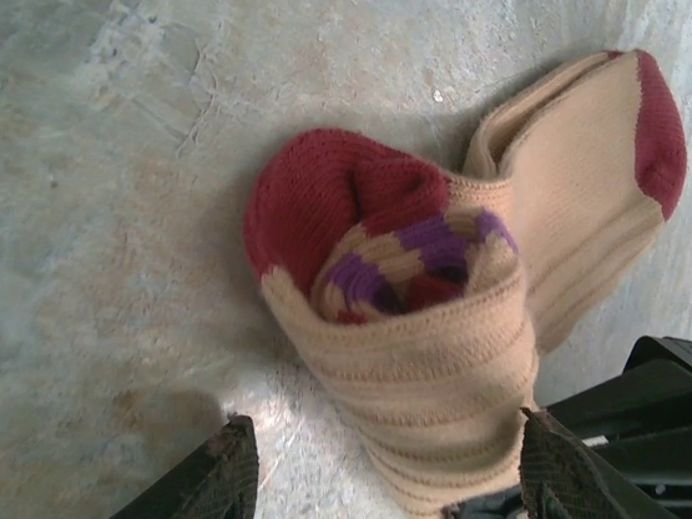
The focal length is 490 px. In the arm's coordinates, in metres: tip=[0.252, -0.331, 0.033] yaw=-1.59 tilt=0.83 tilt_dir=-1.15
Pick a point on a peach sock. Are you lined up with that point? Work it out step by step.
Peach sock: pixel (417, 346)
Going straight down, the gripper lands at: (387, 439)
Offset right in the image ≈ 0.002 m
Offset up in the image ≈ 0.020 m
Image right, in the arm's axes = (cos(yaw), sin(yaw)) = (cos(-1.59), sin(-1.59)) = (-0.019, -1.000)
Image up, in the arm's axes = (-sin(yaw), cos(yaw)) = (1.000, -0.019)
Move = offset right × image right + offset up × image up = 0.002 × (-0.019, -1.000) + 0.020 × (1.000, -0.019) = (0.020, -0.002) m
Goal = tip + move = (0.252, -0.331) + (0.020, -0.002) = (0.272, -0.333) m
Distance to move = √(0.020² + (-0.002)²) = 0.02010 m
Lined up (within 0.02 m)? 0.02010 ≥ 0.02, so no
